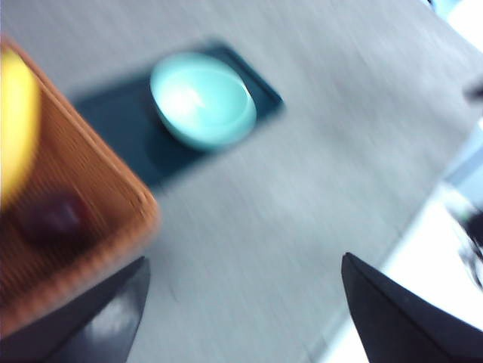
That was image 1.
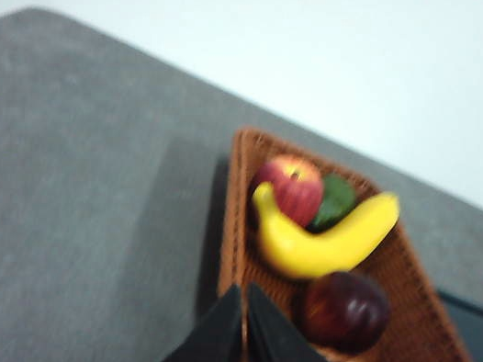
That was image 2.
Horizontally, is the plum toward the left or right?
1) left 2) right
2) right
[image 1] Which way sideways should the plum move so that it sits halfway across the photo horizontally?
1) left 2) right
2) right
